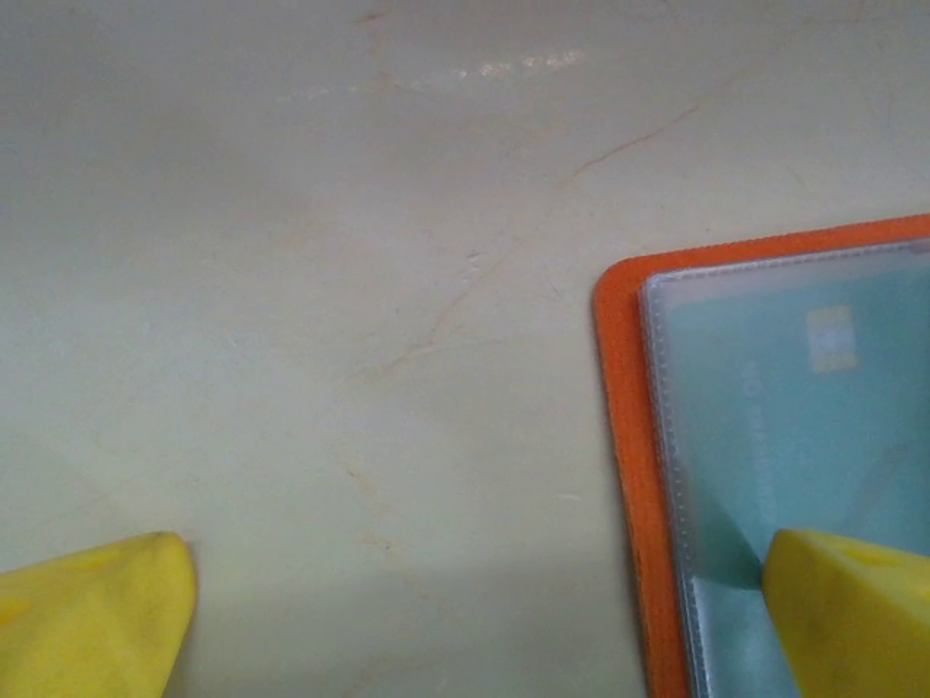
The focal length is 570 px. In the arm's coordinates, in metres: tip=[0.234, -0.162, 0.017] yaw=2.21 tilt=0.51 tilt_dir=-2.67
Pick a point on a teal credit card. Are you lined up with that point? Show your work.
Teal credit card: pixel (792, 359)
Where the gripper would land: (473, 553)
Gap right in the picture ≈ 0.054 m
Gap up in the picture ≈ 0.032 m
Picture right, in the arm's axes = (cos(yaw), sin(yaw)) = (cos(2.21), sin(2.21)) = (-0.597, 0.803)
Picture up, in the arm's axes = (-sin(yaw), cos(yaw)) = (-0.803, -0.597)
Move = gap right × picture right + gap up × picture up = 0.054 × (-0.597, 0.803) + 0.032 × (-0.803, -0.597) = (-0.058, 0.024) m
Goal = tip + move = (0.234, -0.162) + (-0.058, 0.024) = (0.176, -0.138) m
Distance to move = √((-0.058)² + 0.024²) = 0.063 m
Lined up (within 0.02 m)? 0.063 ≥ 0.02, so no
